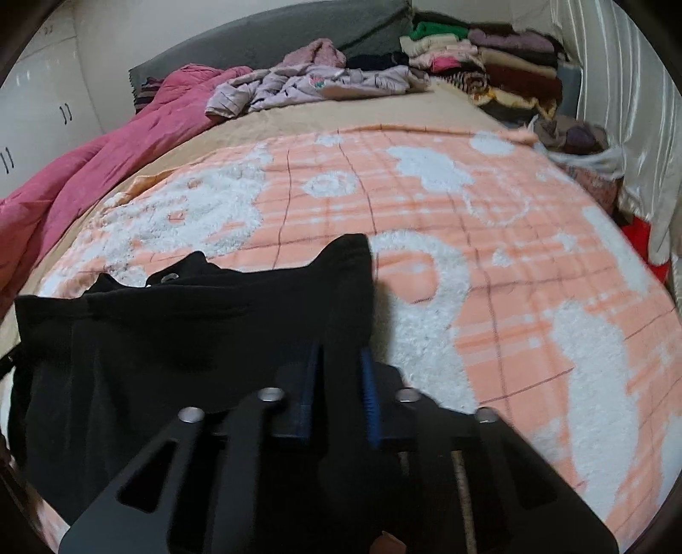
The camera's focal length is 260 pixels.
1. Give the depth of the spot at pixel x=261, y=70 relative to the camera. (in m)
0.679 m
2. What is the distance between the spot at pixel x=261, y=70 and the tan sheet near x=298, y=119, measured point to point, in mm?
442 mm
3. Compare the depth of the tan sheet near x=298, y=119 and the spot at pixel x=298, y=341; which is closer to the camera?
the spot at pixel x=298, y=341
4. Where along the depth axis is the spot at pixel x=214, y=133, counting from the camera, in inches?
23.2 in
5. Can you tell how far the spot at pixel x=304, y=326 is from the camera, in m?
0.145 m
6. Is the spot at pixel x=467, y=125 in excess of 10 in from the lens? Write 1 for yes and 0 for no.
1
